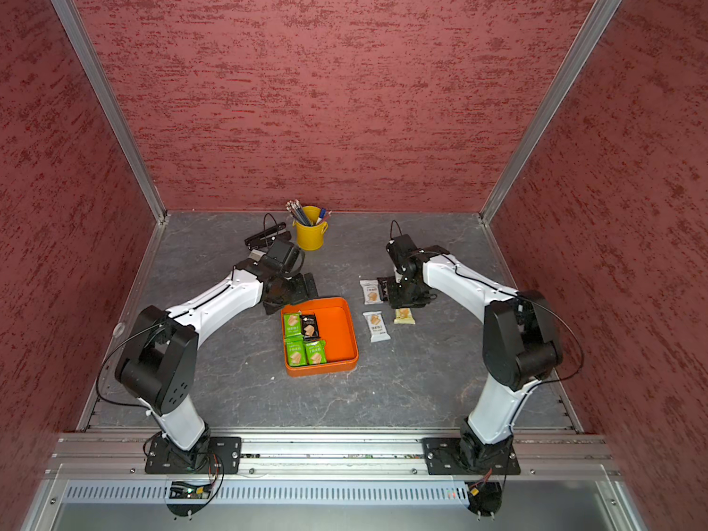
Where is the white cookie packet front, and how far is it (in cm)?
(375, 324), 94.8 cm
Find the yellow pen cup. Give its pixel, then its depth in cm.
(310, 236), 109.3 cm
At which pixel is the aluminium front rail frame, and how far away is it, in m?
(565, 482), 0.774 m
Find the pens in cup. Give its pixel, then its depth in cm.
(295, 209), 101.9 cm
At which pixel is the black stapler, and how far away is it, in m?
(275, 234), 1.140 m
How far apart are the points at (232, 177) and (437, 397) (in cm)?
88.7
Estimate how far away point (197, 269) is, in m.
1.07
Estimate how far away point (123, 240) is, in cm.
104.1
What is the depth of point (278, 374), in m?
0.88
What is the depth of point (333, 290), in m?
1.04
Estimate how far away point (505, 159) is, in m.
1.09
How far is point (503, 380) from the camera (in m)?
0.51
